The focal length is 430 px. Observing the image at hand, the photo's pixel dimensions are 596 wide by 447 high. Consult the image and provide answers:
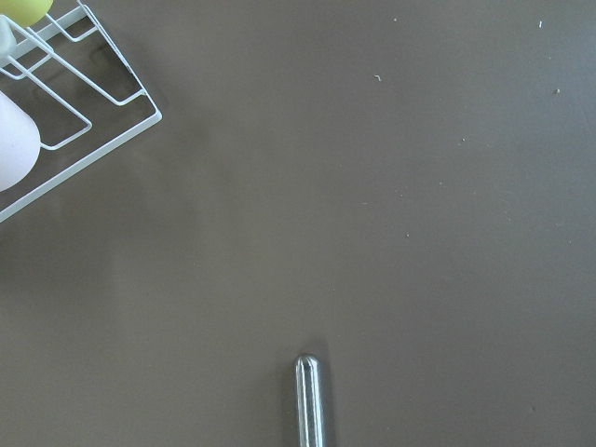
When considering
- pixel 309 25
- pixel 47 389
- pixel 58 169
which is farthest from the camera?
pixel 309 25

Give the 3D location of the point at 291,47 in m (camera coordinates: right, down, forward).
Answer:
(-0.006, -0.173, 0.420)

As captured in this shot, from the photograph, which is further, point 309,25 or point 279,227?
point 309,25

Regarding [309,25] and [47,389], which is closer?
[47,389]

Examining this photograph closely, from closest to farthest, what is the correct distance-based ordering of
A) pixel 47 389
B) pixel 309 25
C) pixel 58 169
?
pixel 47 389
pixel 58 169
pixel 309 25

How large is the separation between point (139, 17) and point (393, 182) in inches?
11.51

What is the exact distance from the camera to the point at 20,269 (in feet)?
1.263

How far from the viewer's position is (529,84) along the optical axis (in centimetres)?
42.4

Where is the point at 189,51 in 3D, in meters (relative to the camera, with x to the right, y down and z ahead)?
(-0.105, -0.168, 0.416)

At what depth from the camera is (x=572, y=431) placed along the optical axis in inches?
15.04

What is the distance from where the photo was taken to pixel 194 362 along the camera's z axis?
0.379m

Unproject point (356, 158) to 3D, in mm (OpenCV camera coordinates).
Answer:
(54, -63, 408)

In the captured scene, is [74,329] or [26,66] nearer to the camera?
[74,329]

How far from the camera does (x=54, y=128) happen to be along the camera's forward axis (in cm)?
40.1

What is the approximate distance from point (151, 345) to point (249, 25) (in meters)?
0.314

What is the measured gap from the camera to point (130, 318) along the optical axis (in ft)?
1.254

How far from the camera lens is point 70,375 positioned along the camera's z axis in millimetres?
374

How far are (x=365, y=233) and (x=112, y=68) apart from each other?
0.935ft

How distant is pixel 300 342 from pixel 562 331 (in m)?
0.239

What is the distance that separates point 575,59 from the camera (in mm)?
429

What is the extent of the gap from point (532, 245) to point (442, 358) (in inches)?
5.32

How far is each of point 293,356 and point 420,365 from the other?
0.113 metres

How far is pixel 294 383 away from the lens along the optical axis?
37.9cm
